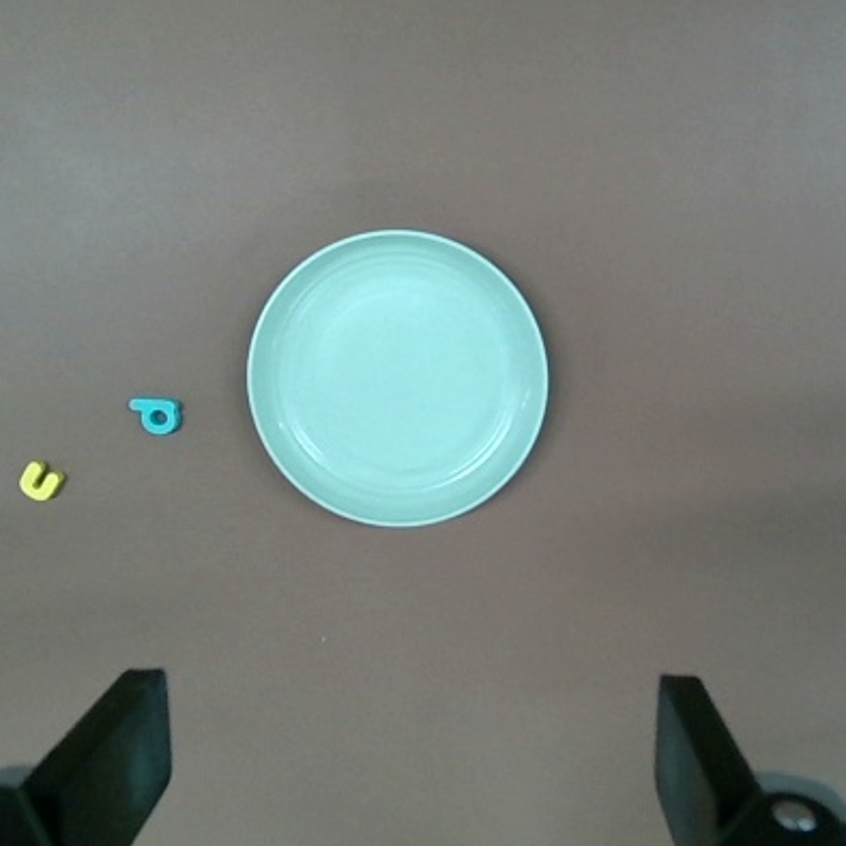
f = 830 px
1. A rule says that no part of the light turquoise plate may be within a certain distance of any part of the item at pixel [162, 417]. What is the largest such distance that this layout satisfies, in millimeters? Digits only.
56
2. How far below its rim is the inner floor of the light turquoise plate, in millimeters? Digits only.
19
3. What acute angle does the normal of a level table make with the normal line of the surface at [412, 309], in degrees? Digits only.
1
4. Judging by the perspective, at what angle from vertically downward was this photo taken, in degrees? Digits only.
12
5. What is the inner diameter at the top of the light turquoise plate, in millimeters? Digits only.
189
